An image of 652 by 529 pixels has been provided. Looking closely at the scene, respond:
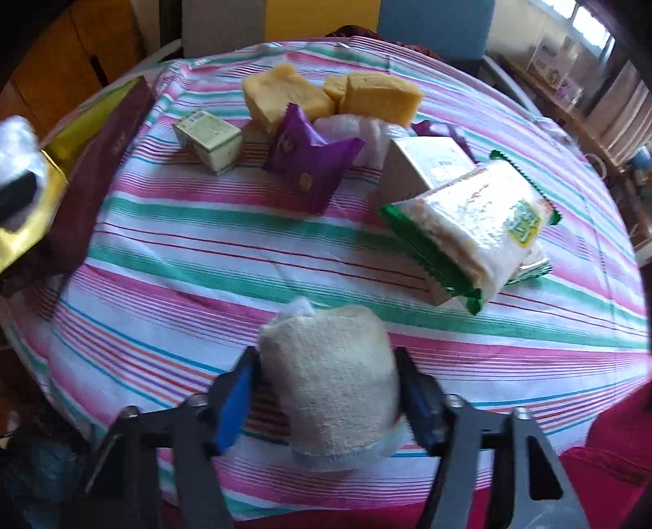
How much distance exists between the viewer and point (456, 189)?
9.2 centimetres

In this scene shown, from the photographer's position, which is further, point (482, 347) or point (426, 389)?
point (482, 347)

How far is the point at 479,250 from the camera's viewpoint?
7.8 cm

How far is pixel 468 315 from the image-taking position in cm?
14.0

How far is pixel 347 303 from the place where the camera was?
0.139 metres

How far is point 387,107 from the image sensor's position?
0.147 m

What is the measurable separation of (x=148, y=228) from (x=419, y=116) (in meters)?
0.283

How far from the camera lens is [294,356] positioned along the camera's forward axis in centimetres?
9.0

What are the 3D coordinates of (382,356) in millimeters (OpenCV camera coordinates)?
(23, 29, 95)

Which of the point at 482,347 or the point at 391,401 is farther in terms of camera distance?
the point at 482,347

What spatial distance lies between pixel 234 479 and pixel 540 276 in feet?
0.865

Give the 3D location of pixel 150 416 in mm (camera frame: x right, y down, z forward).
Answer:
(-60, 46, 62)

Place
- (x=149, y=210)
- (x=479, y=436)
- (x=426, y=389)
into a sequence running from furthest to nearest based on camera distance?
(x=149, y=210) → (x=426, y=389) → (x=479, y=436)

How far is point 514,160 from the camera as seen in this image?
208 millimetres

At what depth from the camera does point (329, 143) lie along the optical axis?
130mm

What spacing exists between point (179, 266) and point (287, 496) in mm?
153

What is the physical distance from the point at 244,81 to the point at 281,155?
0.090 metres

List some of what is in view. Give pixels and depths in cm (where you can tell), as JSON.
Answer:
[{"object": "small green carton", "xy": [208, 140], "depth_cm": 14.5}, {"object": "yellow sponge blocks", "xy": [333, 93]}, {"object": "striped tablecloth", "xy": [203, 227], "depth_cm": 15.2}, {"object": "rolled cream sock", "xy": [331, 376], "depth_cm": 8.7}]
